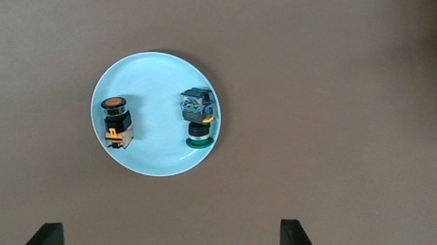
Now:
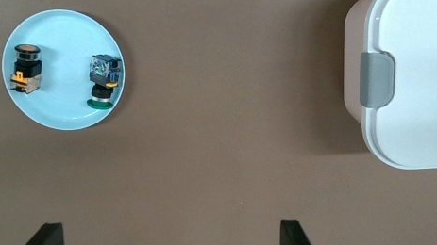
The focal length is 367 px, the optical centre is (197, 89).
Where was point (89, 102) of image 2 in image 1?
[188, 141]
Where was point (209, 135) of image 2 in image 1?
[325, 146]
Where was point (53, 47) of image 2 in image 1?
[137, 93]
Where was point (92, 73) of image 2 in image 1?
[185, 111]
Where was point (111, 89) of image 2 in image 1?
[209, 124]
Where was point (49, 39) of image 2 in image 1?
[132, 85]
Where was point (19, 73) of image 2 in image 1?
[112, 130]
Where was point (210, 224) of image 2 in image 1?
[346, 241]
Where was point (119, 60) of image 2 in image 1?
[209, 91]
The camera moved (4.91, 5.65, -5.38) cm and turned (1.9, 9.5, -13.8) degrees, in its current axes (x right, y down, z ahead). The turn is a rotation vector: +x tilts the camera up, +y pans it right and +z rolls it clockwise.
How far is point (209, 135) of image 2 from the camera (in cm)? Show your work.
Match in image 1: (325, 146)
Lens distortion: small
Corrected for the turn = (325, 146) rotated by (-1.9, -9.5, 13.8) degrees = (243, 177)
Shift in y = 177 - 135 = 42 px
Pixels from centre = 177 - 89 = 88 px
Depth = (focal length * move down - pixels from centre * move ahead) / shift = (367 * 5.65 - 88 * (-5.38)) / 42 = (2073.55 - (-473.44)) / 42 = 2546.99 / 42 = 60.6 cm
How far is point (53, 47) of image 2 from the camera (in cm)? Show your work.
Match in image 1: (137, 93)
Lens distortion: small
Corrected for the turn = (137, 93) rotated by (-1.9, -9.5, 13.8) degrees = (72, 83)
Shift in y = 83 - 47 = 36 px
Pixels from centre = 83 - 89 = -6 px
Depth = (focal length * move down - pixels from centre * move ahead) / shift = (367 * 5.65 - (-6) * (-5.38)) / 36 = (2073.55 - 32.28) / 36 = 2041.27 / 36 = 56.7 cm
